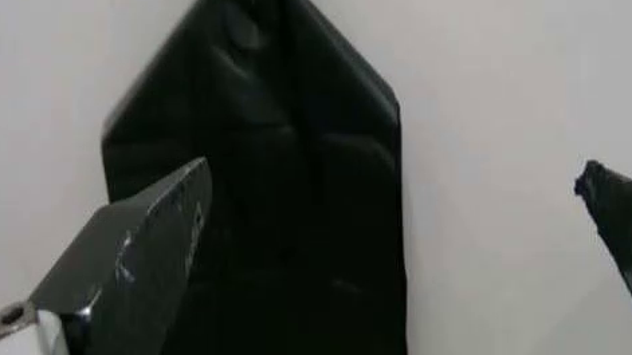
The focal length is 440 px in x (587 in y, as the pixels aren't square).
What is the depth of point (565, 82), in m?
0.43
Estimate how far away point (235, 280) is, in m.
0.47
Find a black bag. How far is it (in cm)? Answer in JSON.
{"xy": [258, 87], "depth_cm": 43.2}
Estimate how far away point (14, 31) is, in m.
0.46
